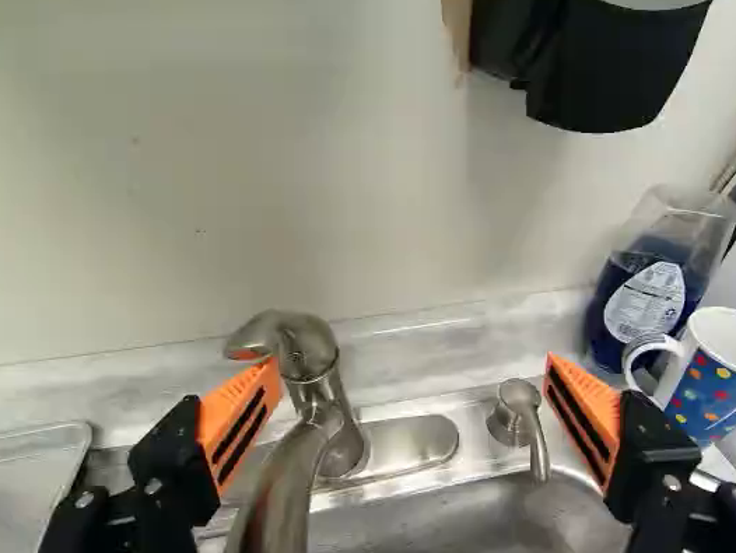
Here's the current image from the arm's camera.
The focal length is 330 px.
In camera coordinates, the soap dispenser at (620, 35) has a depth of 15.7 cm.
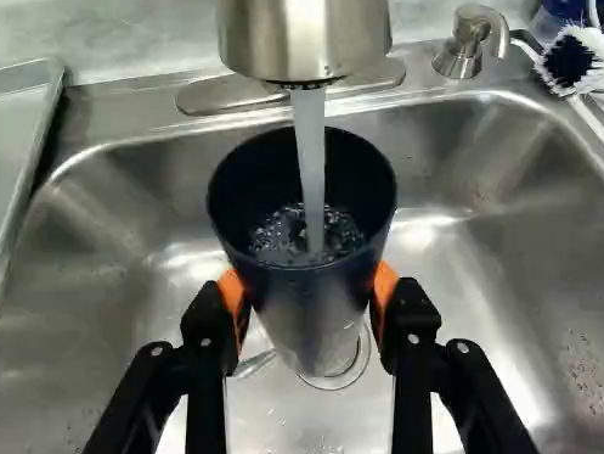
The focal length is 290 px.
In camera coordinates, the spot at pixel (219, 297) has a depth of 13.5 cm.
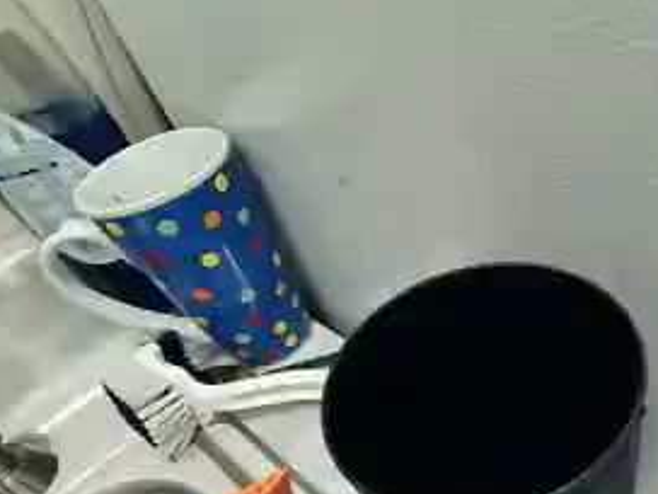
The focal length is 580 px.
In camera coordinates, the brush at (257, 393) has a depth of 39.2 cm.
